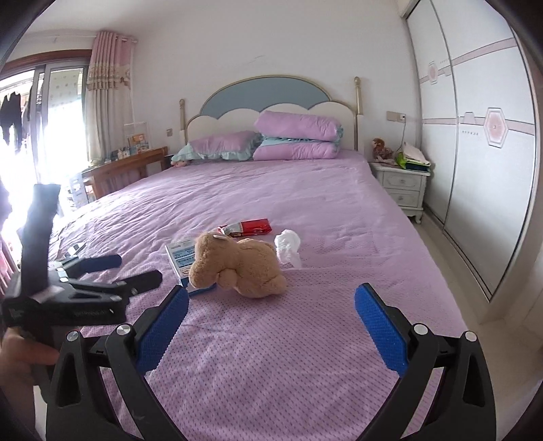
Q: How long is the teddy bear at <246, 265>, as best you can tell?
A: 11.0 centimeters.
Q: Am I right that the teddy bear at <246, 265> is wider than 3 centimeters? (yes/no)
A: Yes.
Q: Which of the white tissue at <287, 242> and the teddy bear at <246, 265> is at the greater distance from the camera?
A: The white tissue.
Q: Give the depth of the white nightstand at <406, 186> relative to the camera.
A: 138.1 centimeters.
